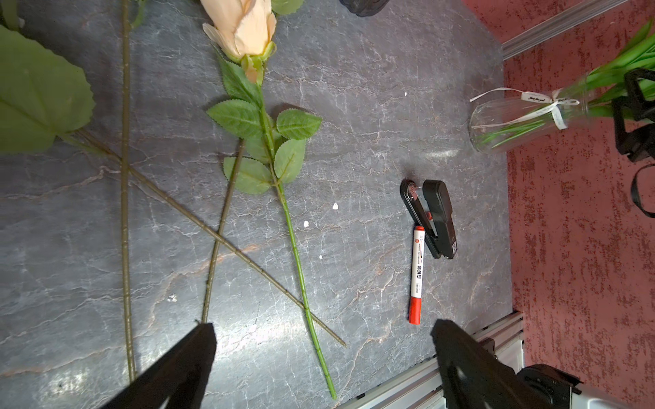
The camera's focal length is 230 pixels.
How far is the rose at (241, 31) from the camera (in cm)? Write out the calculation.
Real span ≈ 6.2 cm
Endpoints: (204, 31), (274, 31)
Span in the image = 274 - 204 = 70 px
Distance from the camera = focal length × real span / span in the image = 230 × 6.2 / 70 = 20.4 cm
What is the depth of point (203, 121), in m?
0.218
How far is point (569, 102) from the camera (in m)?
0.393
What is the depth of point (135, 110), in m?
0.189
